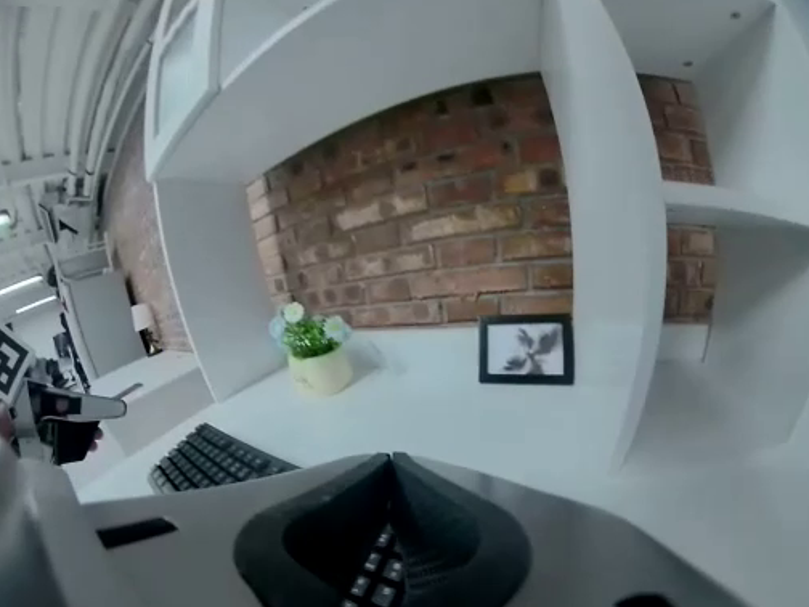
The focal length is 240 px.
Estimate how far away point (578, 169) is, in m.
0.22
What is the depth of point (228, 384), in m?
0.50
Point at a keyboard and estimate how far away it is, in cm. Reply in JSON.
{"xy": [209, 458], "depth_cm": 26.4}
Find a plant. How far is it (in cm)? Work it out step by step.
Location: (305, 336)
Opposite edges: (271, 321), (339, 345)
Apparent span = sqrt((339 - 271)**2 + (345 - 321)**2) = 72 px
Real span ~ 12.9 cm
Depth = focal length * real span / apparent span = 240 * 12.9 / 72 = 43.0 cm
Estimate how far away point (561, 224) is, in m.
0.36
